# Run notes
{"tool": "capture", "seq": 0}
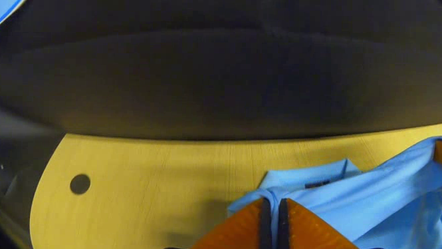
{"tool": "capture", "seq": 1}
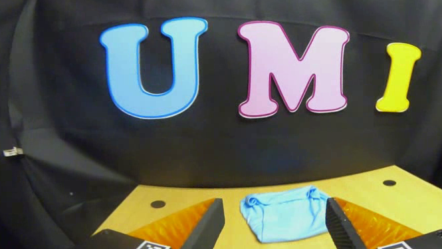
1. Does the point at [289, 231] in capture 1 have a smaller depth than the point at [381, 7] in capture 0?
No.
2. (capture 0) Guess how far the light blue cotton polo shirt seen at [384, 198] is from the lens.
13.8 centimeters.
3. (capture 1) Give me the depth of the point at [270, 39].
56.4 centimeters.
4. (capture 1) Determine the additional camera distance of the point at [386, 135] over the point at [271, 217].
9.1 centimeters.
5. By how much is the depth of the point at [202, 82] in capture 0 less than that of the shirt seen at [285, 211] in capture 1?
34.4 centimeters.
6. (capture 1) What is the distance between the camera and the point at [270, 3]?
53.9 centimeters.
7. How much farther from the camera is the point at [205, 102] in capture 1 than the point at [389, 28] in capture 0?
48.1 centimeters.
